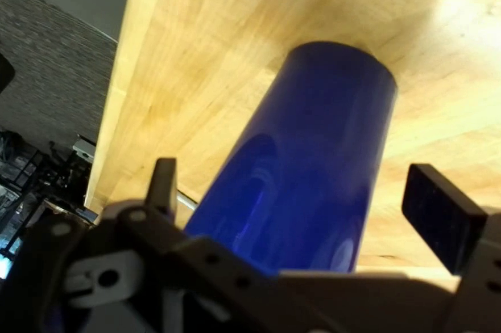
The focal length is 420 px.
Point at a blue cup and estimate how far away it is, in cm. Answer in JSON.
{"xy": [284, 207], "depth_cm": 16.3}
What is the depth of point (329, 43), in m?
0.216
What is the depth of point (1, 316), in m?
0.079
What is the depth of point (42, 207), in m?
4.880
